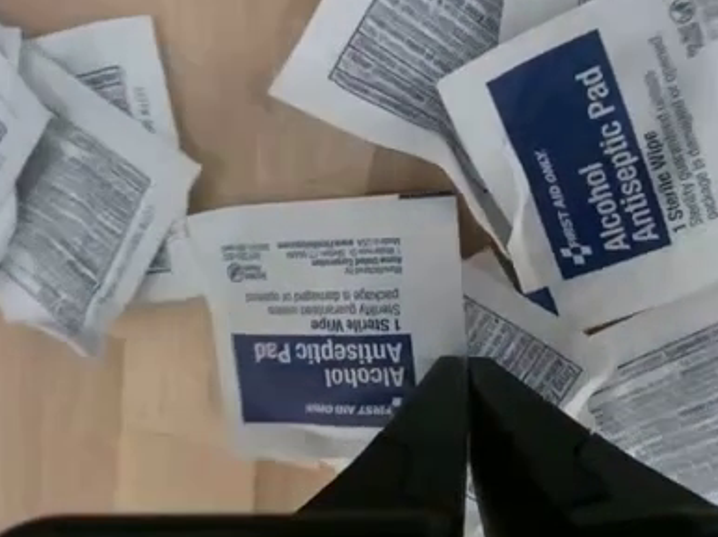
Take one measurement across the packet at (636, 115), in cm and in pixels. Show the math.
Real size ≈ 5.1 cm
Opposite edges: (590, 3), (707, 284)
Size in pixels = √((707 − 590)² + (284 − 3)²) = 304 px
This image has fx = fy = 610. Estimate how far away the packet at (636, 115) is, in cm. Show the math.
Distance = focal length × real size ÷ size in pixels = 610 × 5.1 ÷ 304 = 10.2 cm
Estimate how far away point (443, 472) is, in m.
0.065
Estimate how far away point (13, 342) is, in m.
0.128
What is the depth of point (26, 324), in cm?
12.2
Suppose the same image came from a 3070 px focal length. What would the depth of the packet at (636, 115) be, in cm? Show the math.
Distance = focal length × real size ÷ size in pixels = 3070 × 5.1 ÷ 304 = 51.5 cm
